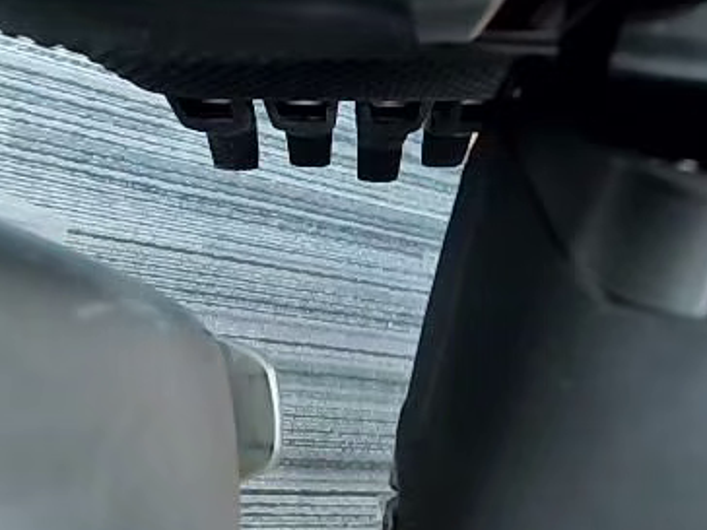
the spot at [385, 136] camera depth = 127 mm
straight-line distance the spot at [294, 365] to the spot at [4, 72] = 318 mm
the spot at [67, 484] camera depth = 79 mm
the spot at [294, 365] camera range = 496 mm
depth to the spot at [517, 162] = 54 mm
sensor-to-spot at [4, 72] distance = 443 mm
the spot at [201, 177] distance from lens = 490 mm
